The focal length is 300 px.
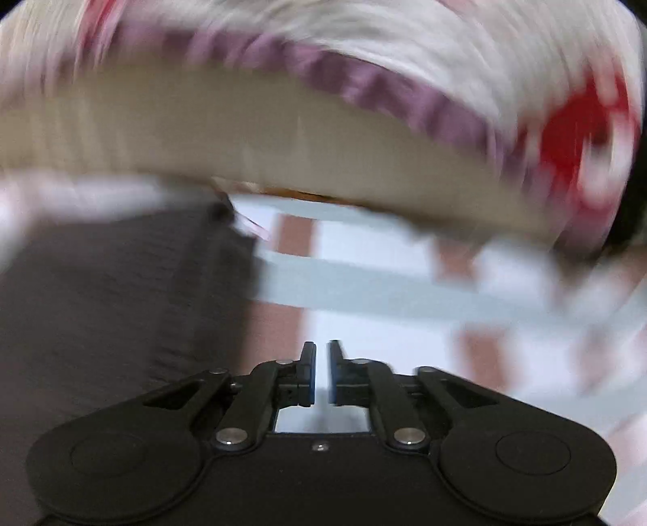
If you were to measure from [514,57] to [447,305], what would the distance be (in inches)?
10.35

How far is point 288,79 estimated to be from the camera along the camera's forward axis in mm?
263

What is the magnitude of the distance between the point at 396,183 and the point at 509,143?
0.490 feet

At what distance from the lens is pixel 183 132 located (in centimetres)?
31.5

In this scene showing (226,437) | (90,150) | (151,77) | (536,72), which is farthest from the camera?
(90,150)

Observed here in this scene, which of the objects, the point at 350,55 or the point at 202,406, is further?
the point at 350,55

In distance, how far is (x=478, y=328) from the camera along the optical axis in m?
0.272

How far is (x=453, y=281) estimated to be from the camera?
0.312 meters

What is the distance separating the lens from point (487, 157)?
9.57 inches

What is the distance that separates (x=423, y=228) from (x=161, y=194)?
349mm

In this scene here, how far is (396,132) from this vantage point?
11.74 inches

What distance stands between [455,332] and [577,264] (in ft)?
1.154

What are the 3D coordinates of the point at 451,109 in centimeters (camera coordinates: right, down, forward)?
(11.8, -15.0, 21.9)

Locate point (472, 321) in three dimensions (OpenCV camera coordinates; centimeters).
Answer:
(15.6, 4.4, 27.8)

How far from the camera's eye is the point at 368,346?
0.246 m

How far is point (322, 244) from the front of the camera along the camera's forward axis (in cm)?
32.4

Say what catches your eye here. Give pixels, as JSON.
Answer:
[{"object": "garment", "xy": [113, 291]}]

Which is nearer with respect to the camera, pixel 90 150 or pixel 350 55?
pixel 350 55
